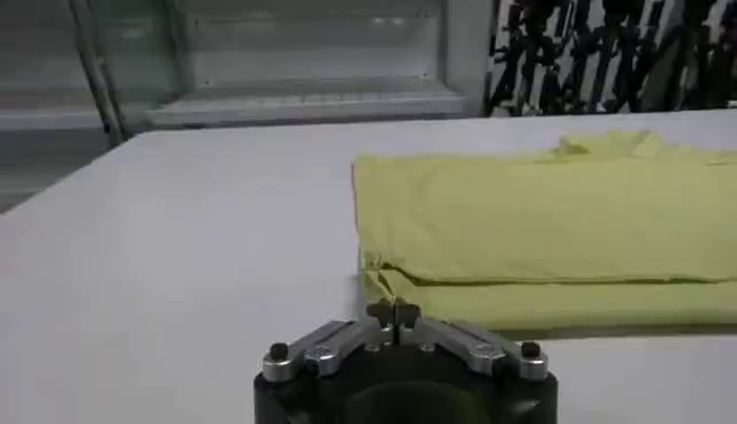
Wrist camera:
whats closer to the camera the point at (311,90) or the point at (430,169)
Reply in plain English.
The point at (430,169), by the look of it.
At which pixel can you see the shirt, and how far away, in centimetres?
(541,226), 32.6 cm
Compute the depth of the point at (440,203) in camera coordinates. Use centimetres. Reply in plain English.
36.7 cm from the camera.
